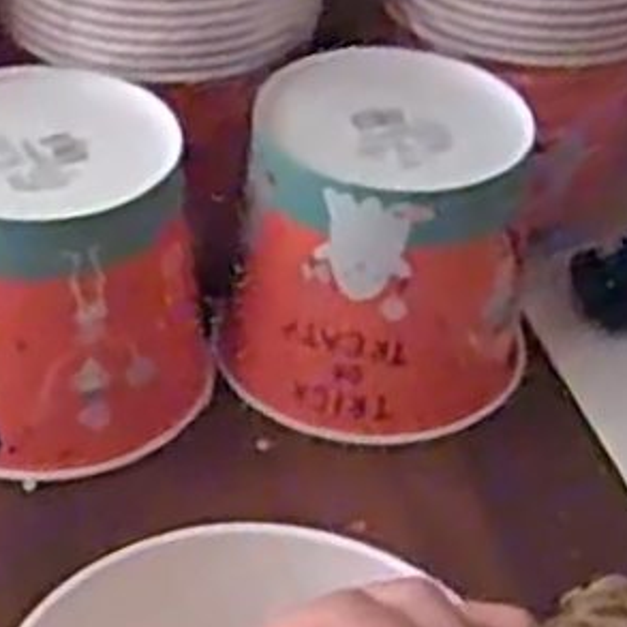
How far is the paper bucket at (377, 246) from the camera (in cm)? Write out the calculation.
Edge pixels: (375, 47), (375, 446)
Physical size ≈ 19.3 cm
Apparent size = 446 - 47 = 399 px
Focal length ≈ 1440 px
Distance = focal length * physical size / apparent size = 1440 * 19.3 / 399 = 69.7 cm
